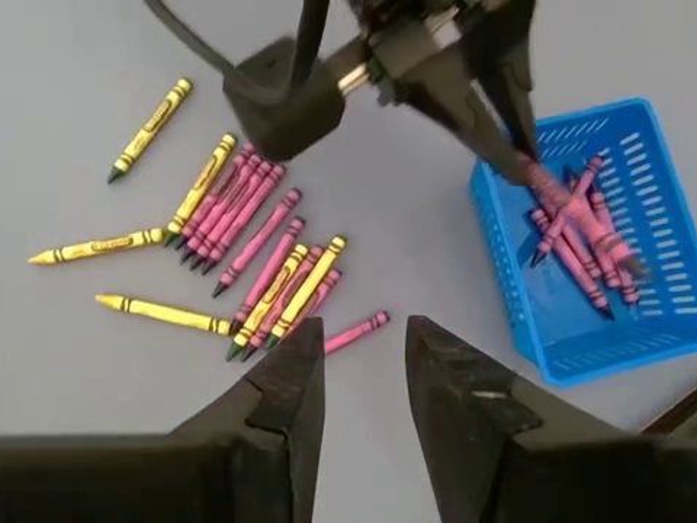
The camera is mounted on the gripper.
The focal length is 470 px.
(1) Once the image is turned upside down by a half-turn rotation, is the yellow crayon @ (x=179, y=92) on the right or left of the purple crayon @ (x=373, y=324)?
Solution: right
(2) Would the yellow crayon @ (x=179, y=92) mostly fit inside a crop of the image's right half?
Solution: no
